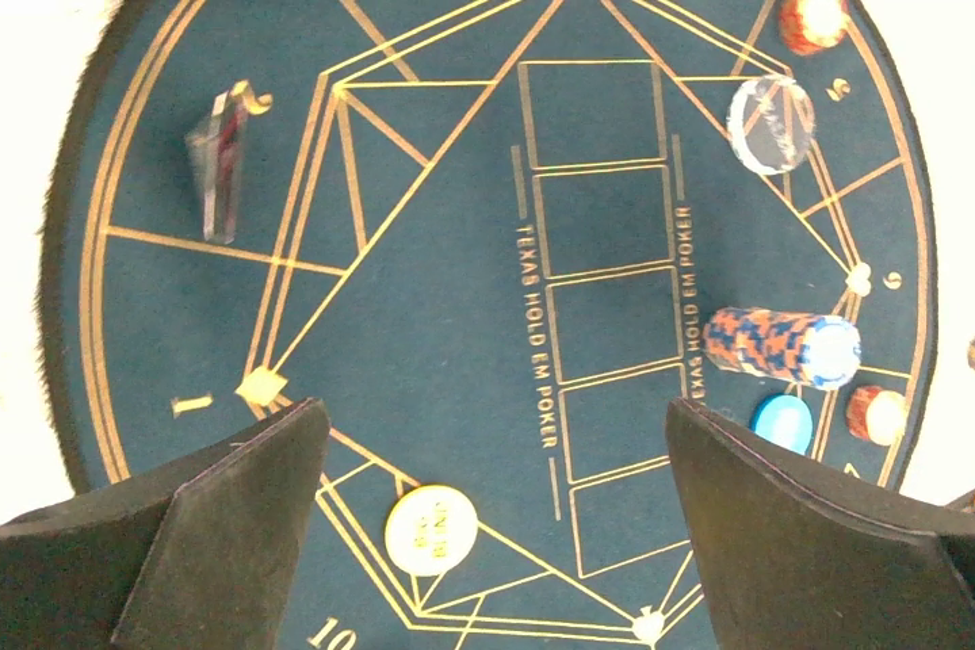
**Compute the depth of the yellow disc in camera coordinates.
[a] 63.0 centimeters [b] 32.3 centimeters**
[b]

**Could you tell me how far to the left or right the yellow disc is from the fingers?
[a] right by 4.0 centimeters [b] left by 4.0 centimeters**
[b]

